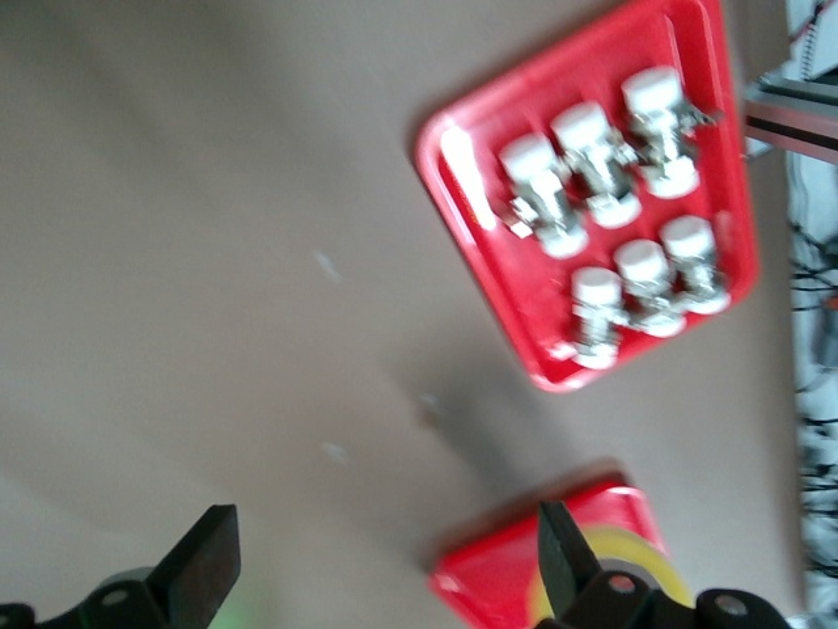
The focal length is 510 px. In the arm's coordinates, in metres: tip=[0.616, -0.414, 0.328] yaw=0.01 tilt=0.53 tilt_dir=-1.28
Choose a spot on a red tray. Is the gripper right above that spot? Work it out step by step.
Red tray: at (678, 33)
Where the gripper would land: (344, 178)
Error right in the picture ≈ 0.285 m
Error up in the picture ≈ 0.101 m
Picture right, in the arm's axes = (cos(yaw), sin(yaw)) = (cos(0.01), sin(0.01)) = (1.000, 0.010)
Picture up, in the arm's axes = (-sin(yaw), cos(yaw)) = (-0.010, 1.000)
Move = error right * picture right + error up * picture up = 0.285 * (1.000, 0.010) + 0.101 * (-0.010, 1.000) = (0.284, 0.104) m
Goal = tip + move = (0.616, -0.414) + (0.284, 0.104) = (0.900, -0.310) m
Distance to move = sqrt(0.284^2 + 0.104^2) = 0.302 m
Lined up (within 0.02 m)? 0.302 >= 0.02, so no
